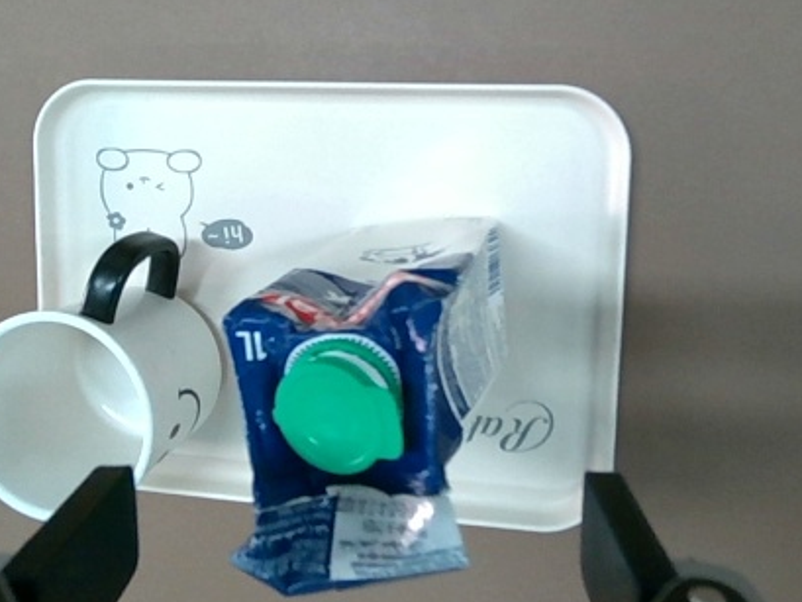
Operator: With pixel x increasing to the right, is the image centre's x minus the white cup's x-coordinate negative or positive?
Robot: Positive
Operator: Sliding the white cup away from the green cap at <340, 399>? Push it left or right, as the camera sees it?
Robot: Left
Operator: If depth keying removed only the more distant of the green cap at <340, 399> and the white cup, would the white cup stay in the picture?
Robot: No
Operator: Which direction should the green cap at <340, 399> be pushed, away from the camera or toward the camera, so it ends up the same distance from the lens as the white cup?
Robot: Away from the camera
